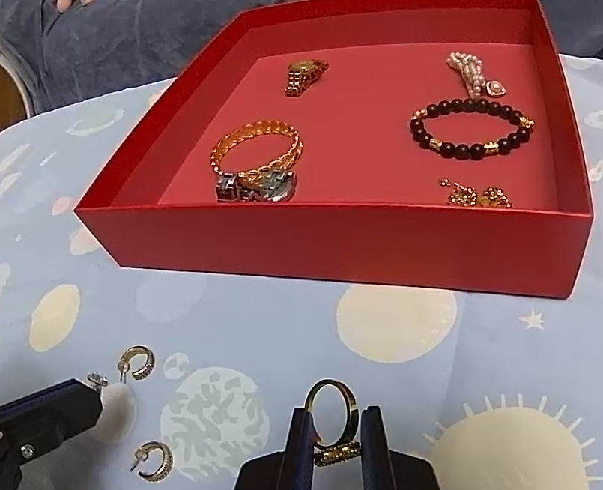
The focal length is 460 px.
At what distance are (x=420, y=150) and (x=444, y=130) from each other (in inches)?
0.90

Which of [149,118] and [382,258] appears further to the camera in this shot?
[149,118]

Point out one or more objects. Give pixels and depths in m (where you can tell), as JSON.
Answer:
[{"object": "gold ring", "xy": [329, 413]}, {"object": "red tray", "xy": [335, 253], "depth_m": 0.191}]

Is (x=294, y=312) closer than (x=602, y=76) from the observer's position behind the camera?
Yes

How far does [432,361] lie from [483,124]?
0.508 ft

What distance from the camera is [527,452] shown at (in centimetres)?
13.5

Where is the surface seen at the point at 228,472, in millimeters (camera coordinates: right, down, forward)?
(-30, 87, 162)

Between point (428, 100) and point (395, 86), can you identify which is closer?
point (428, 100)

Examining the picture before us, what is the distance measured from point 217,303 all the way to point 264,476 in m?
0.14

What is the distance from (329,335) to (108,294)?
136 mm

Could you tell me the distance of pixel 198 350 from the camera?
205 millimetres

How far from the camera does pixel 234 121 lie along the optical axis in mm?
330

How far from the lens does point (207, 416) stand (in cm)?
18.1

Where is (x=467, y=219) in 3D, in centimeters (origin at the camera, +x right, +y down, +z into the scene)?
(5.7, -1.0, 15.2)

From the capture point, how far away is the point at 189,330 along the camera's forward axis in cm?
21.4

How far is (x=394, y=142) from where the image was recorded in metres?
0.26

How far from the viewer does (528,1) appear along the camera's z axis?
0.909ft

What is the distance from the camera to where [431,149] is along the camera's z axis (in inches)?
9.81
